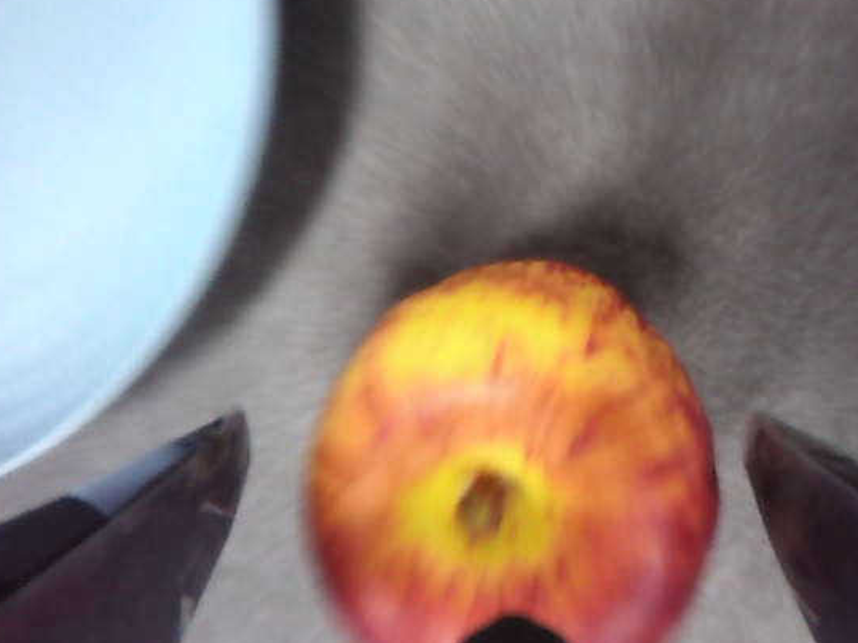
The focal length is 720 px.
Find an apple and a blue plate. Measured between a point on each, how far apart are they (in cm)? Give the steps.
Apple: pixel (512, 455), depth ≈ 10.6 cm
Blue plate: pixel (93, 152), depth ≈ 17.0 cm
Gap across the image ≈ 11.3 cm
Depth gap = 17.0 - 10.6 = 6.4 cm
Distance = sqrt(gap across the image^2 + depth gap^2) = sqrt(11.3^2 + 6.4^2) = 13.0 cm
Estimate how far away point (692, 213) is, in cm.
16.9
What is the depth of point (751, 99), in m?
0.17
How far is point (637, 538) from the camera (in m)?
0.10
